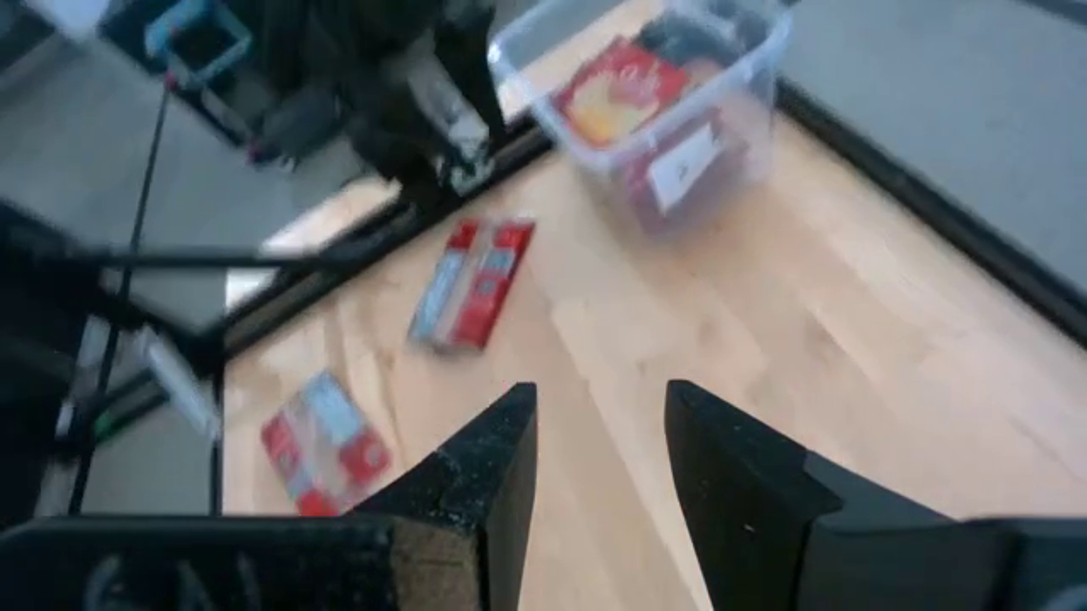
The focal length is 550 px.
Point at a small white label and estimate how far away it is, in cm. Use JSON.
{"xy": [676, 168], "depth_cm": 44.5}
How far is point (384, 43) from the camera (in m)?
0.298
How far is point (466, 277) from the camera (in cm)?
59.7
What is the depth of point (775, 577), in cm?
6.5
